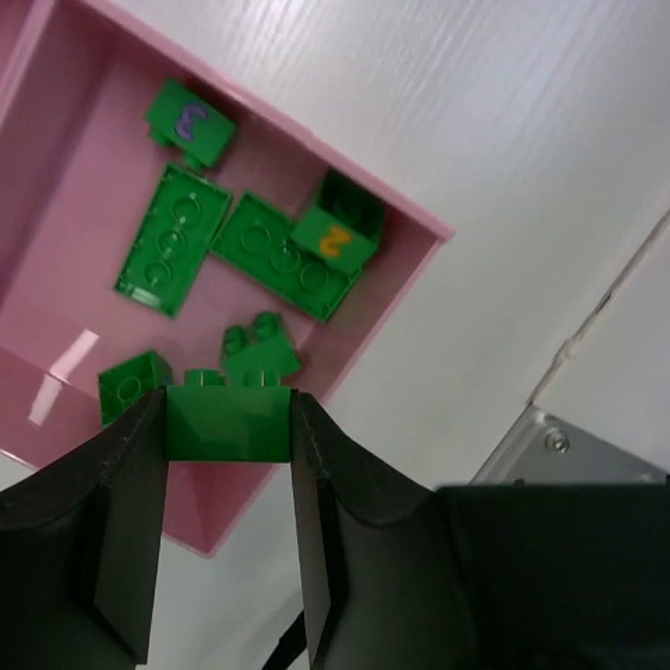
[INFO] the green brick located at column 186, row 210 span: 0.06 metres
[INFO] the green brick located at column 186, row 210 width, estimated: 0.03 metres
